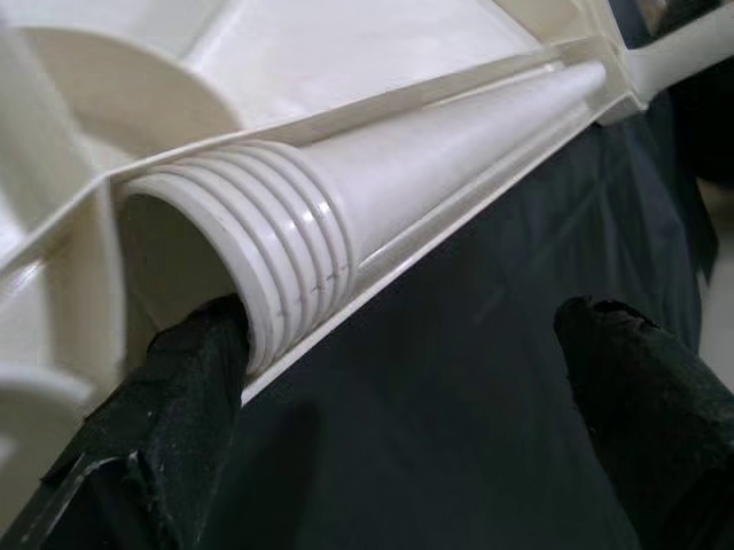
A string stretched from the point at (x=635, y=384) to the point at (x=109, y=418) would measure 7.8cm.
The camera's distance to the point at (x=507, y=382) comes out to 21.9cm.
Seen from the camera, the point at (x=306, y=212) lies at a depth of 9.3cm.
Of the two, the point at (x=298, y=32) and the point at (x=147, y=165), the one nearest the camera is the point at (x=147, y=165).
